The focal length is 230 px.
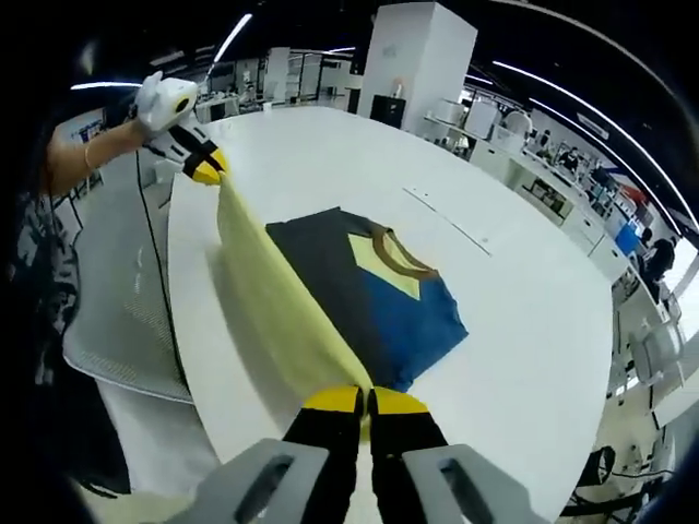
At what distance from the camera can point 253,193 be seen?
0.460 meters

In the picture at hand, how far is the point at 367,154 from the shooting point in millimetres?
717

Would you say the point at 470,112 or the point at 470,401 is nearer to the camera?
the point at 470,401

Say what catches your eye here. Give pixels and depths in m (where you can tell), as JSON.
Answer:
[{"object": "white table", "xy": [524, 328], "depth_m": 0.324}, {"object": "grey mesh chair", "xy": [109, 284]}, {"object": "white pillar", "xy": [421, 55]}]

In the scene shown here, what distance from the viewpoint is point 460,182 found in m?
0.694

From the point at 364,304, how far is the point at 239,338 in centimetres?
16.8

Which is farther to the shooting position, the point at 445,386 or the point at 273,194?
the point at 273,194

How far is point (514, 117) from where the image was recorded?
2.659 m

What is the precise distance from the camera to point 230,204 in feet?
0.738

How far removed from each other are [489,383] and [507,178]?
2499 millimetres

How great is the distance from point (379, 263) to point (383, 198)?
0.227 m

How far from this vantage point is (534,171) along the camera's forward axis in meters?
1.537

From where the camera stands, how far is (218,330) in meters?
0.248

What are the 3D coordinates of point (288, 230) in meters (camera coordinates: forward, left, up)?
(0.374, 0.123, 0.083)

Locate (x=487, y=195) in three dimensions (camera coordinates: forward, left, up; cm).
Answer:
(67.1, -43.4, 28.8)

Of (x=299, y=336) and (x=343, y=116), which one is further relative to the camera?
(x=343, y=116)

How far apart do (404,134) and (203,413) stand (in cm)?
134.4

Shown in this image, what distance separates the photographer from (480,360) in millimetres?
276
